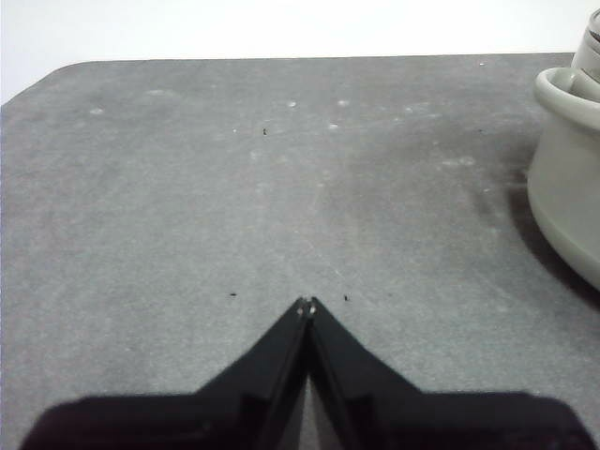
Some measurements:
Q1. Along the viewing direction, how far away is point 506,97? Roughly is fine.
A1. 54 cm

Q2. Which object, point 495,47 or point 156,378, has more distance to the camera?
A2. Point 495,47

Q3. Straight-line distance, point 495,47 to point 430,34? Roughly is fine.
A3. 11 cm

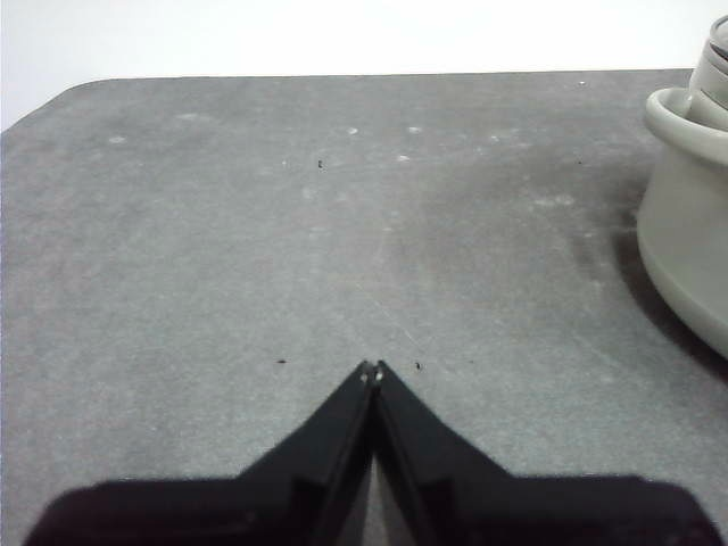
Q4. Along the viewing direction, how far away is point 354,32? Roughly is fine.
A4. 67 cm

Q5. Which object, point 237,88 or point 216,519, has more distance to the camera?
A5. Point 237,88

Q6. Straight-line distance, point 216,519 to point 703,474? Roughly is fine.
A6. 24 cm

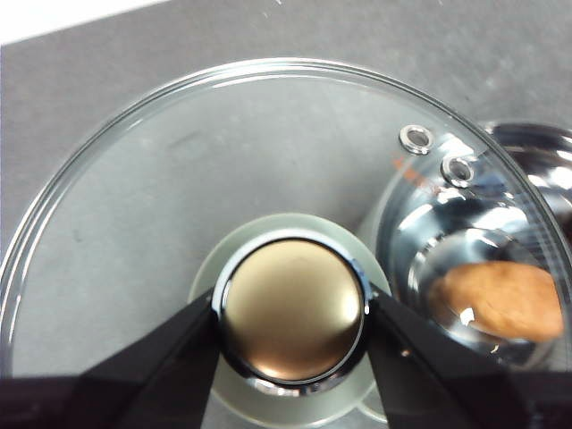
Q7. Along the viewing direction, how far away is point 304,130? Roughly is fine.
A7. 48 cm

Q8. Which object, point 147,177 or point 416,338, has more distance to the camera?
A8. Point 147,177

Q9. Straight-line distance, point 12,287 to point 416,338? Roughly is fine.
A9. 14 cm

